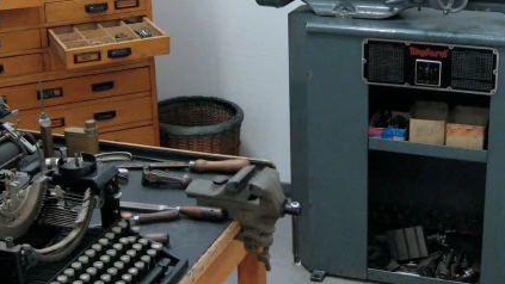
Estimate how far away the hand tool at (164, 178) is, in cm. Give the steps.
Edge pixels: (141, 173), (190, 182)
Physical size across the view ≈ 11.2 cm
Size in the image = √((190 - 141)² + (182 - 173)²) = 50 px
Focal length ≈ 900 px
Distance from the camera = focal length × physical size / size in the image = 900 × 11.2 / 50 = 201.6 cm
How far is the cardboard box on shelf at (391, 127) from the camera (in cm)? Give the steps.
Edge pixels: (368, 125), (408, 125)
Physical size across the view ≈ 13.3 cm
Size in the image = 408 - 368 = 40 px
Distance from the camera = focal length × physical size / size in the image = 900 × 13.3 / 40 = 299.2 cm
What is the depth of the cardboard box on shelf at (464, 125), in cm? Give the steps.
Edge pixels: (466, 105), (466, 148)
Physical size across the view ≈ 13.9 cm
Size in the image = 148 - 105 = 43 px
Distance from the camera = focal length × physical size / size in the image = 900 × 13.9 / 43 = 290.9 cm
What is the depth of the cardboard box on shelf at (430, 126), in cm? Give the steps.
Edge pixels: (428, 101), (428, 144)
Physical size across the view ≈ 13.9 cm
Size in the image = 144 - 101 = 43 px
Distance from the camera = focal length × physical size / size in the image = 900 × 13.9 / 43 = 290.9 cm
